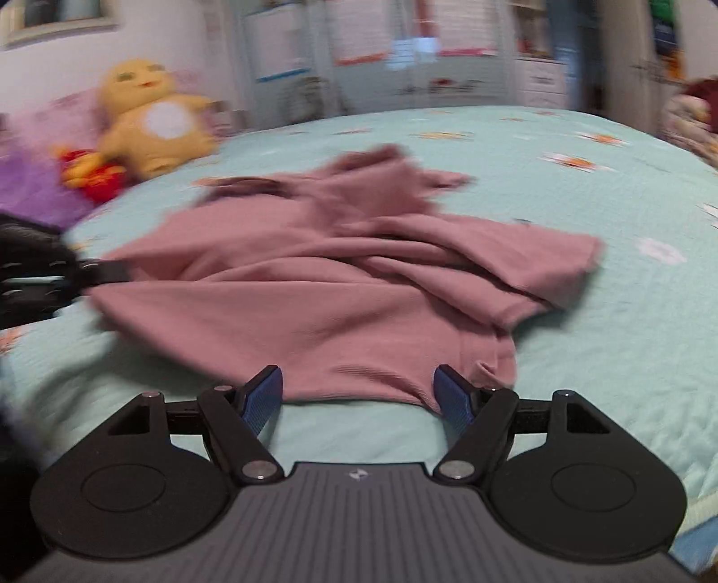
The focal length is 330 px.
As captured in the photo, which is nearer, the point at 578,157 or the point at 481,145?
the point at 578,157

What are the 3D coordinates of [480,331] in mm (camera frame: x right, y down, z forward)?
(54, 17, 147)

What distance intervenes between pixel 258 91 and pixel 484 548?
2.853 m

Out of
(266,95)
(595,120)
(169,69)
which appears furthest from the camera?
(266,95)

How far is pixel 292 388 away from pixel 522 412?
96 mm

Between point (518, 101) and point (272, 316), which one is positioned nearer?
point (272, 316)

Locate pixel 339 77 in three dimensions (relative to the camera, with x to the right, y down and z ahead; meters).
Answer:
(-0.161, -1.583, 2.093)

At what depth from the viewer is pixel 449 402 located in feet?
0.363

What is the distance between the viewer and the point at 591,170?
43.6 centimetres

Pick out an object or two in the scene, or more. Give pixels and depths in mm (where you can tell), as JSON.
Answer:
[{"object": "sheet", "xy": [606, 337], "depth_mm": 160}, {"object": "red toy", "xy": [91, 172], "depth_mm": 848}, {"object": "yellow plush toy", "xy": [148, 121], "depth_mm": 1013}, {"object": "purple pillow", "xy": [23, 187]}]

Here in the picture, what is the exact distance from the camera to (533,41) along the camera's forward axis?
1821 millimetres

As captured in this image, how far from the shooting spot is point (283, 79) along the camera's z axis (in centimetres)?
214.2

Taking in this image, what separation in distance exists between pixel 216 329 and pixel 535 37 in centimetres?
305.1

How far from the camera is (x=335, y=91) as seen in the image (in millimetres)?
2160

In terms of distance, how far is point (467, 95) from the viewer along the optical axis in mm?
1985

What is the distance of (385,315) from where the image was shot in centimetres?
15.7

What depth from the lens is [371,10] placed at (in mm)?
1741

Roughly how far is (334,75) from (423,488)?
262.3 cm
